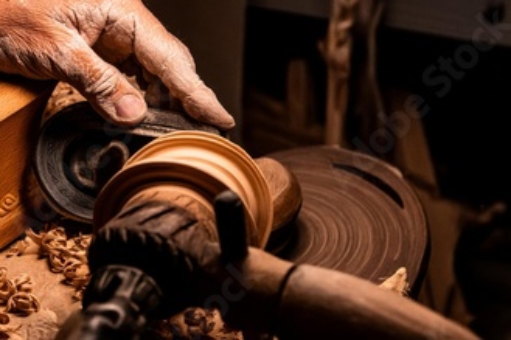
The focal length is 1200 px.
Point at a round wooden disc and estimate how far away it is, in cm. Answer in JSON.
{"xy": [356, 215], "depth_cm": 88.9}
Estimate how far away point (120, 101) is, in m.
0.773
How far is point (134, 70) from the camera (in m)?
0.840
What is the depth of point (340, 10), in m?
1.240
